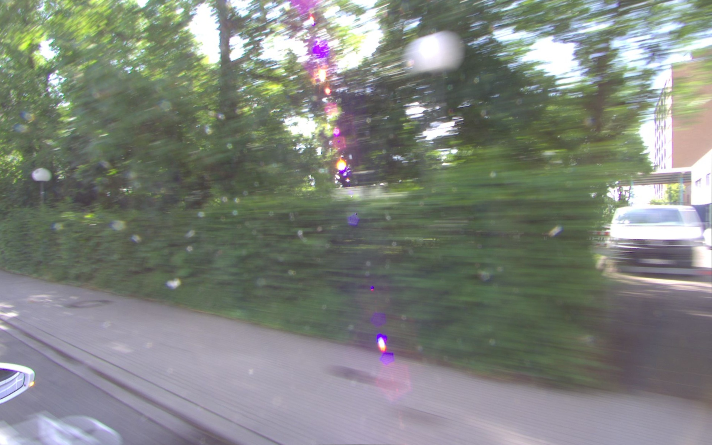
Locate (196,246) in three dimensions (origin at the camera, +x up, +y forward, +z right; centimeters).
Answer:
(-33, 700, -308)

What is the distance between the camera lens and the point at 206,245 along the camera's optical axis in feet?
22.7

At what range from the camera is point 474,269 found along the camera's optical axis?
380cm

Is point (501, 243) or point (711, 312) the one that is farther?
point (711, 312)

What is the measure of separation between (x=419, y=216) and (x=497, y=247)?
0.93 metres

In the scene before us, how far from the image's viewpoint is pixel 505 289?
3738 millimetres

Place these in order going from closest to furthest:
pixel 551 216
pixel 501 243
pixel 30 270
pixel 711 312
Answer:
pixel 551 216 < pixel 501 243 < pixel 711 312 < pixel 30 270

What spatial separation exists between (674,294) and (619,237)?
550cm

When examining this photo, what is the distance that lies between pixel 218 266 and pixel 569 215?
538 centimetres

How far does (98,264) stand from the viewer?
9.77 metres

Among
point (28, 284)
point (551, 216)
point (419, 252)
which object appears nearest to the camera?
point (551, 216)

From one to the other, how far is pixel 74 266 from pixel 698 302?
14838 mm

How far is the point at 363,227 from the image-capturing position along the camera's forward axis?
4.76 metres

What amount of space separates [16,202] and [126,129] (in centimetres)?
1374

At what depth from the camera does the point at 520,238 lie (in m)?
3.63

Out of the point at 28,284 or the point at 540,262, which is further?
the point at 28,284

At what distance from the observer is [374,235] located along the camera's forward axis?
4.51 metres

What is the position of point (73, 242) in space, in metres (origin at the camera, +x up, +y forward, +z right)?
(-0.36, 10.31, -8.00)

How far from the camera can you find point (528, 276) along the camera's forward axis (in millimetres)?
3551

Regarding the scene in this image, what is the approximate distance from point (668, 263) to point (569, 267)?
8.61 m

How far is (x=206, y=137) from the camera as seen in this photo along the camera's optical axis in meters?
7.01

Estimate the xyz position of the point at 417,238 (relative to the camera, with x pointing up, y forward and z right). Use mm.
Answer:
(-96, 4094, 679)

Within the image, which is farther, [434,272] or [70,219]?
[70,219]
